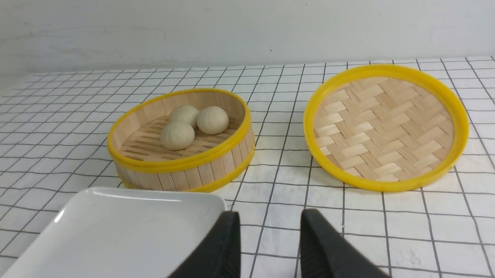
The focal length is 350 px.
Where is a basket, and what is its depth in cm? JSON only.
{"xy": [196, 169], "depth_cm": 46.9}
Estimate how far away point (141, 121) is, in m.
0.618
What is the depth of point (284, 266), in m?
0.383
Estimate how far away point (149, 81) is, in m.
0.841
